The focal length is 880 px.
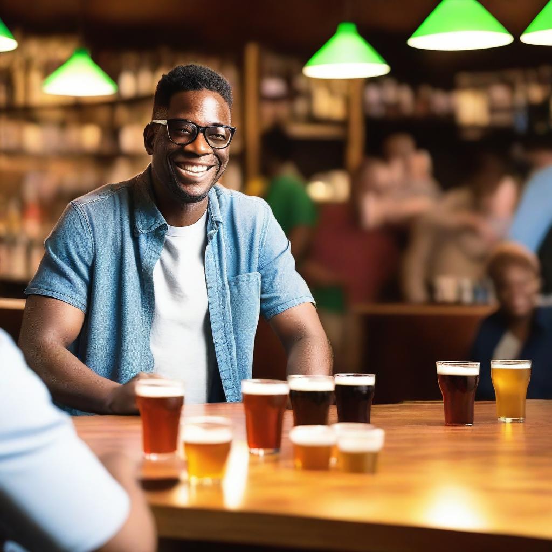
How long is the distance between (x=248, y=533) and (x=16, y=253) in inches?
232

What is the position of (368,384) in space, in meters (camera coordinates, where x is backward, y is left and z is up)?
(-1.71, -0.18, -0.21)

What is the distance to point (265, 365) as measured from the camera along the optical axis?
3949 mm

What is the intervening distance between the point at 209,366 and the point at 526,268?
283 cm

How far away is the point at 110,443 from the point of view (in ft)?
5.13

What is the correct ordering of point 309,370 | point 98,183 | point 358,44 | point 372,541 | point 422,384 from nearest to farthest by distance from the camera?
point 372,541
point 309,370
point 358,44
point 422,384
point 98,183

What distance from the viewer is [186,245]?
240cm

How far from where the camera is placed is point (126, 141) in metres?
6.57

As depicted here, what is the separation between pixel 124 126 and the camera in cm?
661

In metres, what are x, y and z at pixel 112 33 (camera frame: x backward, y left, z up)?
(-6.46, 1.20, 1.79)

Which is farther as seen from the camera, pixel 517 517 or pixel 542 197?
pixel 542 197

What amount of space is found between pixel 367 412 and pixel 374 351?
3728 millimetres

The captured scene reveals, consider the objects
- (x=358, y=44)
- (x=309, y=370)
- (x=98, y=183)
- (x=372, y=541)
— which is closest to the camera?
(x=372, y=541)

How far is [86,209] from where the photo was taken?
2.31 m

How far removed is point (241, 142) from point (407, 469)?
4788 mm

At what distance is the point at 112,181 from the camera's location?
6691 mm

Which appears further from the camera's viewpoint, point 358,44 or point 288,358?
point 358,44

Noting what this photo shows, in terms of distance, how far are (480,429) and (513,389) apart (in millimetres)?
141

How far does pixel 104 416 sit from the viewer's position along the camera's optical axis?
187cm

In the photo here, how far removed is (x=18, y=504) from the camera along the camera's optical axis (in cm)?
92

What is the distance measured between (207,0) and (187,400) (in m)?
4.34

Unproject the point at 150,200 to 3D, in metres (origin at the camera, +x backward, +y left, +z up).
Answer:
(-2.38, 0.34, 0.20)
